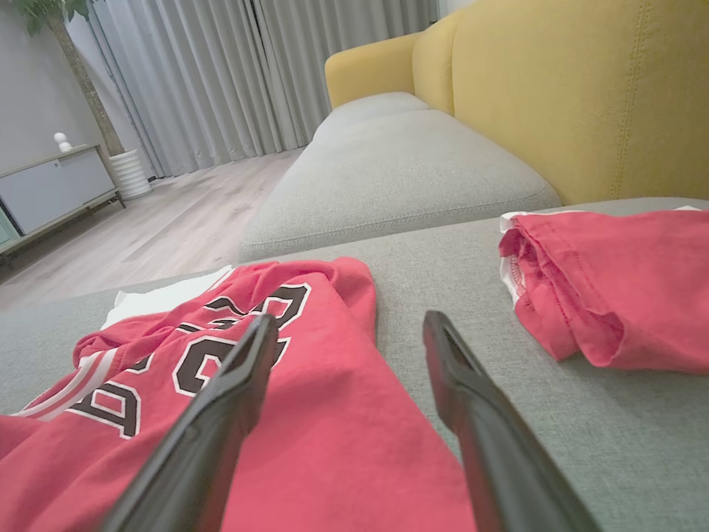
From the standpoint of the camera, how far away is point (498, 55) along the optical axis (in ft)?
2.909

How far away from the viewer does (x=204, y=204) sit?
237.8 cm

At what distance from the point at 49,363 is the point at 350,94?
2.643m

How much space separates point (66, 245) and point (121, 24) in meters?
2.189

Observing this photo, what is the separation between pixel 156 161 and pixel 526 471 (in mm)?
4261

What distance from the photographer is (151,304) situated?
37.3 cm

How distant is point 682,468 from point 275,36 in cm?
374.7

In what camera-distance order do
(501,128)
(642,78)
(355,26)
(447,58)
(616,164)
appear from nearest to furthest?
(642,78) → (616,164) → (501,128) → (447,58) → (355,26)

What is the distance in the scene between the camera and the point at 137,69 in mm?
3302

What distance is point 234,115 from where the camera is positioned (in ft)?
11.380

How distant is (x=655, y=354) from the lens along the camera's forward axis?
160 millimetres

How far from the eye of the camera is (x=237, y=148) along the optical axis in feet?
11.837

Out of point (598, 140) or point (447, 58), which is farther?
point (447, 58)

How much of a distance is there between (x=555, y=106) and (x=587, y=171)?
0.139 m

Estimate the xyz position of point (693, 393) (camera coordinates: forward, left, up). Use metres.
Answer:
(0.176, -0.170, -0.064)

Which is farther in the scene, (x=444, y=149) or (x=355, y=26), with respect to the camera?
(x=355, y=26)

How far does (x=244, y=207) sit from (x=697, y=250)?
2077 mm

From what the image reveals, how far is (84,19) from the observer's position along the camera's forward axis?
3070 millimetres

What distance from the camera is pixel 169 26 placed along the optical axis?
3165 mm

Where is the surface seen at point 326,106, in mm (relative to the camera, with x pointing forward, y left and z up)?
(3417, 260, 1437)

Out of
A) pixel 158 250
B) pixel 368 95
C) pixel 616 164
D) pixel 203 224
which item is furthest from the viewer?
pixel 368 95

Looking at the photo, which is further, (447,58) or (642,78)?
(447,58)

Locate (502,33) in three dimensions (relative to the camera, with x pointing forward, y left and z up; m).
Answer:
(0.836, -0.325, 0.509)
